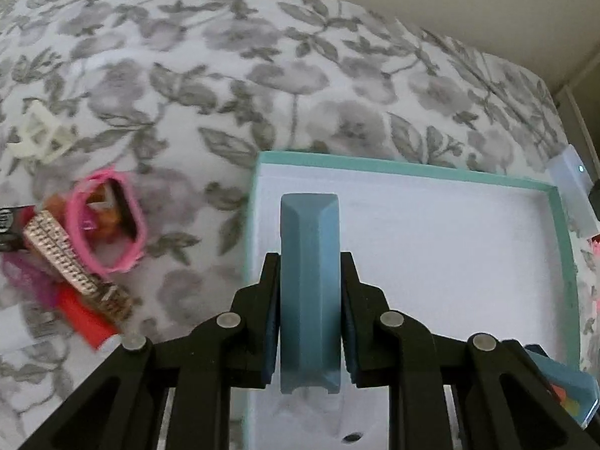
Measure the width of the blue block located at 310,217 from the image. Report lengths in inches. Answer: About 0.7 in
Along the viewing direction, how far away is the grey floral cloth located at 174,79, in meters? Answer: About 0.238 m
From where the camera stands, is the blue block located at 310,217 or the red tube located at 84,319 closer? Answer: The blue block
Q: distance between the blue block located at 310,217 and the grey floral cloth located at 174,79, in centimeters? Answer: About 20.8 cm
